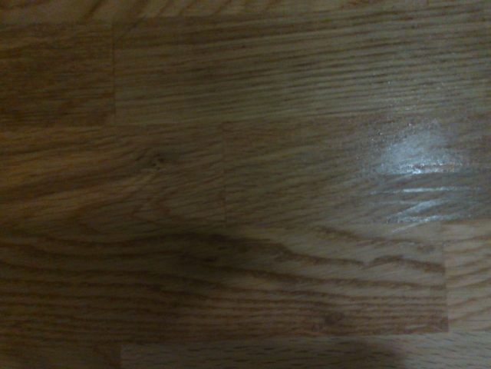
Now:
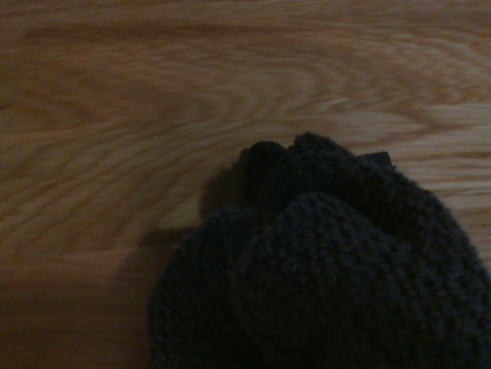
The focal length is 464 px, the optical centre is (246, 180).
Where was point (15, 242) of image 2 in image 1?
out of view
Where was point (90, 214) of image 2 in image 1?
out of view
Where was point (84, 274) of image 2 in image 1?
out of view
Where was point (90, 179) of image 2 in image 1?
out of view
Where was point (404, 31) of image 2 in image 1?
out of view
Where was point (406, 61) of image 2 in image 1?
out of view
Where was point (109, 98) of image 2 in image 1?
out of view
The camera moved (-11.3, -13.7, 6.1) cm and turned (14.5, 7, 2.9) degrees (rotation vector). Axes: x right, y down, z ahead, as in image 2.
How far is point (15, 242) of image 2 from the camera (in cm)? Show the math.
Same point in image 1: out of view, so can't triangulate
Estimated depth ~ 18.4 cm
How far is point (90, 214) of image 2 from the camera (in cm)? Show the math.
Same point in image 1: out of view, so can't triangulate
Estimated depth ~ 18.9 cm
